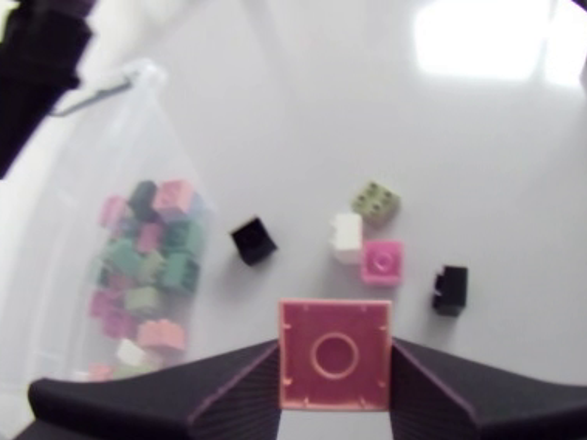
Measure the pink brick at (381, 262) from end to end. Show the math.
Real size ≈ 3.6 cm
Edge pixels: (381, 240), (381, 285)
Apparent size = 285 - 240 = 45 px
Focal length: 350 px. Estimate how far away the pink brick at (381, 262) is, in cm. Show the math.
Depth = focal length × real size / apparent size = 350 × 3.6 / 45 = 28.0 cm
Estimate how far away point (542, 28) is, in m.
0.401
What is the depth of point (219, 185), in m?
0.367
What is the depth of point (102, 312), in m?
0.181
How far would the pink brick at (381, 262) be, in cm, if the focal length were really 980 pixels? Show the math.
Depth = focal length × real size / apparent size = 980 × 3.6 / 45 = 78.4 cm
